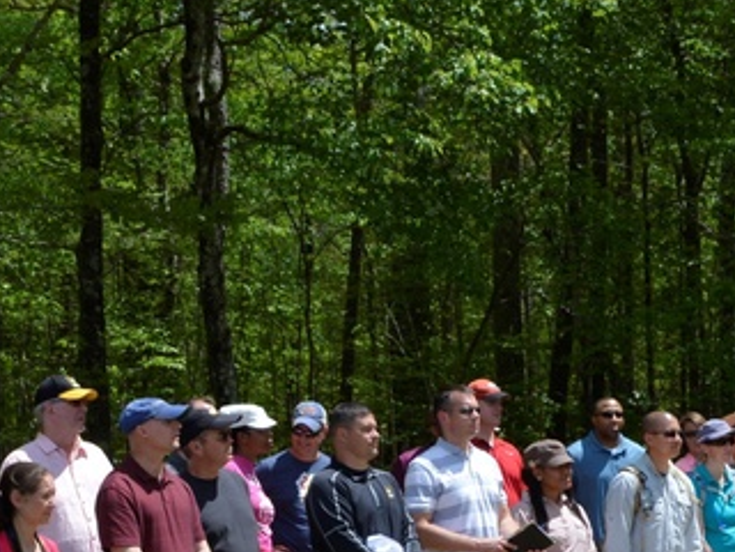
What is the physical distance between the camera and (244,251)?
24.6 m

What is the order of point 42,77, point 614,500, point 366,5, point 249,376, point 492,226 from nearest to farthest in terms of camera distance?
point 614,500, point 366,5, point 492,226, point 42,77, point 249,376

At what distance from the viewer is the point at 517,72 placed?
639 inches

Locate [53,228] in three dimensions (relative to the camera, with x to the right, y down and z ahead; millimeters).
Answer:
(-3684, -553, 18876)

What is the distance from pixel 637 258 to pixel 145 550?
44.2ft

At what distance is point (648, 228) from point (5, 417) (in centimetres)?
912

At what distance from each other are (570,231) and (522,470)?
33.5 feet

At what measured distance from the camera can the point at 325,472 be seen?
7.72m

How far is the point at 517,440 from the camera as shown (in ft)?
63.7

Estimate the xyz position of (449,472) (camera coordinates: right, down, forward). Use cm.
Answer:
(41, 100, 818)

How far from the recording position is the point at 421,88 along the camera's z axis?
647 inches

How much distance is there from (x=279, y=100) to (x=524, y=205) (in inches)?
128

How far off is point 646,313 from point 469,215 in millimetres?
2365

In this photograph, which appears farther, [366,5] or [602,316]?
[602,316]

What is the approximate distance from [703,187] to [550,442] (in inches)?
509

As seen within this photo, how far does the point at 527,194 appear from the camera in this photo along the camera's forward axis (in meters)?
18.4

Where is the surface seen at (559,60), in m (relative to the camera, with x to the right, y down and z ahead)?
(2.14, -2.39, 17.98)

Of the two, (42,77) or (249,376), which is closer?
(42,77)

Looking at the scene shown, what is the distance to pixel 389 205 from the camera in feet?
52.9

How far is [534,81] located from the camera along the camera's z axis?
17602 mm

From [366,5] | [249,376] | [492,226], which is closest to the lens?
[366,5]

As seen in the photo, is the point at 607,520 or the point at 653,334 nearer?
the point at 607,520

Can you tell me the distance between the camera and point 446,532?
26.3 ft
